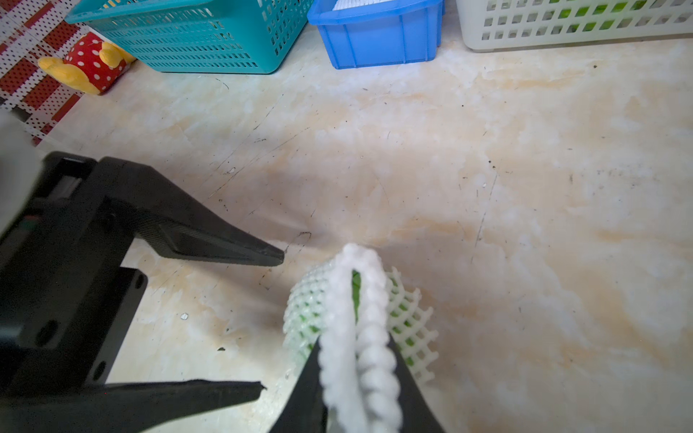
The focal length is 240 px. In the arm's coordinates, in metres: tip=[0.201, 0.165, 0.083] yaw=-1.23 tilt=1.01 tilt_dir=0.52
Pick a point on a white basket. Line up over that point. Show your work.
White basket: at (499, 23)
Going straight down, the gripper lands at: (381, 355)
Error right in the picture: about 0.123 m
Error up in the picture: about 0.236 m
Picture right, in the arm's axes = (cos(yaw), sin(yaw)) = (cos(-1.23), sin(-1.23)) = (0.334, -0.942)
Picture up, in the arm's axes = (-sin(yaw), cos(yaw)) = (0.942, 0.334)
Move = error right * picture right + error up * picture up = 0.123 * (0.334, -0.942) + 0.236 * (0.942, 0.334) = (0.263, -0.037) m
Target = tip + move = (0.201, 0.165) + (0.263, -0.037) = (0.464, 0.128) m
Length of the move = sqrt(0.263^2 + (-0.037)^2) = 0.266 m
Lined up before moving (within 0.02 m)? 0.266 >= 0.02, so no
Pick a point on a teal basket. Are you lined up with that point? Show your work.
Teal basket: at (225, 36)
Going straight down, the gripper lands at: (381, 355)
Error right in the picture: about -0.155 m
Error up in the picture: about 0.302 m
Picture right, in the arm's axes = (cos(yaw), sin(yaw)) = (cos(-1.23), sin(-1.23)) = (0.334, -0.942)
Picture up, in the arm's axes = (-sin(yaw), cos(yaw)) = (0.942, 0.334)
Move = error right * picture right + error up * picture up = -0.155 * (0.334, -0.942) + 0.302 * (0.942, 0.334) = (0.233, 0.247) m
Target = tip + move = (0.201, 0.165) + (0.233, 0.247) = (0.434, 0.412) m
Length of the move = sqrt(0.233^2 + 0.247^2) = 0.340 m
Lined up (within 0.02 m)? 0.340 >= 0.02, so no
